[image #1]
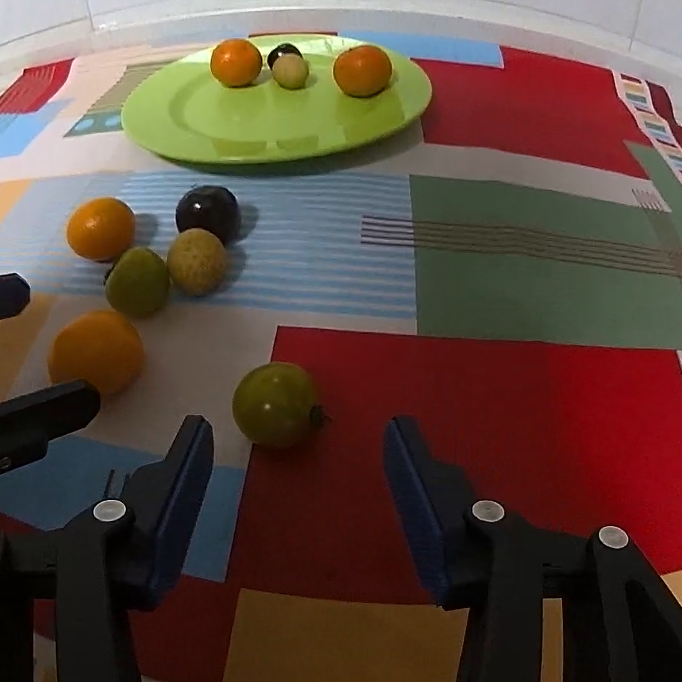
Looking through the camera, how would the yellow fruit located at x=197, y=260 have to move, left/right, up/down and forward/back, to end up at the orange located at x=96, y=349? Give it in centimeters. left by 2.9 cm / down by 3.3 cm / back by 3.4 cm
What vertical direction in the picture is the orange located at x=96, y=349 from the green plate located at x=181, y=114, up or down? down
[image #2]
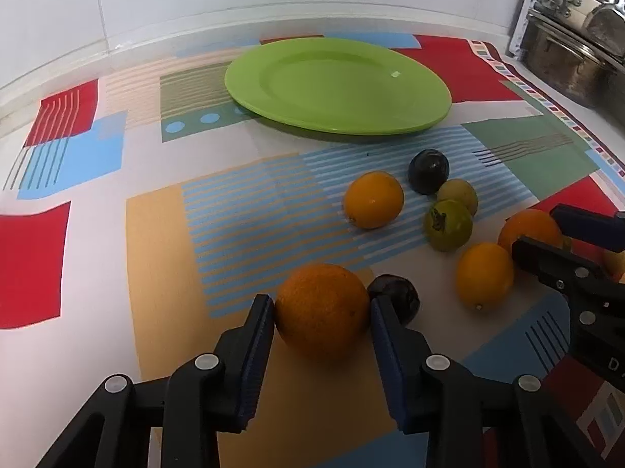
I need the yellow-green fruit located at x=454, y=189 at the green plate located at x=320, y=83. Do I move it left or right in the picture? left
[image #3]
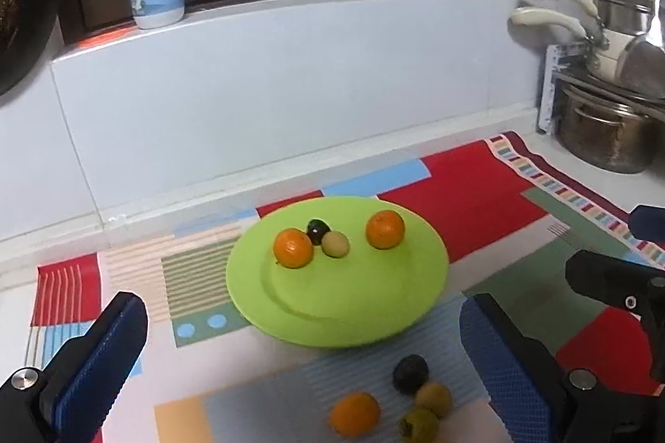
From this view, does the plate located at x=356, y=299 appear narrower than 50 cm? yes
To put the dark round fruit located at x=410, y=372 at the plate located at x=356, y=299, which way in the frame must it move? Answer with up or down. up
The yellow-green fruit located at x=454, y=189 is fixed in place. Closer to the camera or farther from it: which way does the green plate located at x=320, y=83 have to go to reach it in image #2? closer
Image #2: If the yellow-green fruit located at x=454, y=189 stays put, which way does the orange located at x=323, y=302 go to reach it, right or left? right
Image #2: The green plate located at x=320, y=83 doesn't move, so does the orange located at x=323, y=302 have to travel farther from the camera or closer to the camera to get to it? farther
